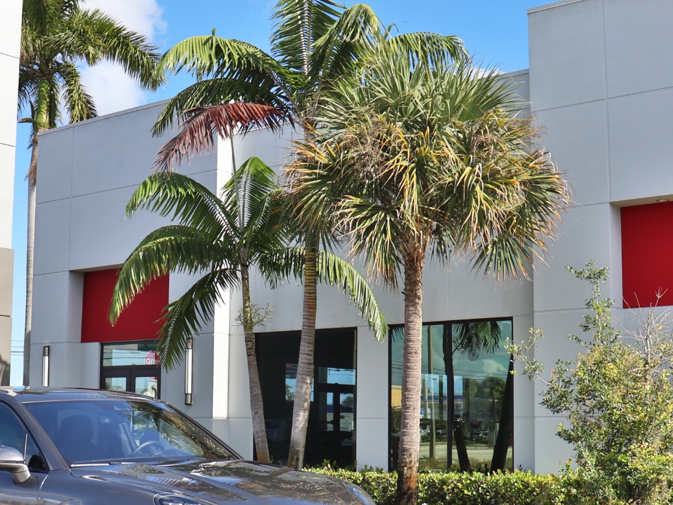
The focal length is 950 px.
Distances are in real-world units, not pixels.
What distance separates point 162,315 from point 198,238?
169 inches

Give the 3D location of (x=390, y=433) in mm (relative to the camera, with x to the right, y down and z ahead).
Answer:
(954, 3218, 16819)

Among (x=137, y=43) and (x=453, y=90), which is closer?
(x=453, y=90)

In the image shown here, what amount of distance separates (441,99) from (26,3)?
1617cm

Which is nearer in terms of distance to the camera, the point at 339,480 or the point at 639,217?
the point at 339,480

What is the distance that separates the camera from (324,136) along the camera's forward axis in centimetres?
1231

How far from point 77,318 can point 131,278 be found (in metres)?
7.10

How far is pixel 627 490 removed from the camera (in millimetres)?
10496

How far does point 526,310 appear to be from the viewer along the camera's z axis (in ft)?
51.1

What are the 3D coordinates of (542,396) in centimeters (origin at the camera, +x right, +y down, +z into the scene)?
(319, 224, 1470)

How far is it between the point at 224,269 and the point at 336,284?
1.99 meters

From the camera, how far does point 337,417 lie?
58.2 ft

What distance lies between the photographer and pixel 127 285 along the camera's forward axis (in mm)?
15139

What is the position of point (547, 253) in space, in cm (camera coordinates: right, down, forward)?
(330, 2, 1491)

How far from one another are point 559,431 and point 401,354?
242 inches

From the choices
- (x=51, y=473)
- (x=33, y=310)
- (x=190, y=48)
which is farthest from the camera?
(x=33, y=310)

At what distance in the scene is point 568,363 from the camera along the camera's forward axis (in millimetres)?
10859

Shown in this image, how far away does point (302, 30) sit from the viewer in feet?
47.8

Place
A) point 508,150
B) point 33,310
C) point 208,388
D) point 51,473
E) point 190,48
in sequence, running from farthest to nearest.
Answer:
point 33,310
point 208,388
point 190,48
point 508,150
point 51,473

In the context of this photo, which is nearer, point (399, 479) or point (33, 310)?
point (399, 479)

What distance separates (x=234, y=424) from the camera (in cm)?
1884

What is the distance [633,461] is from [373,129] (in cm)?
485

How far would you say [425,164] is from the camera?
1156 centimetres
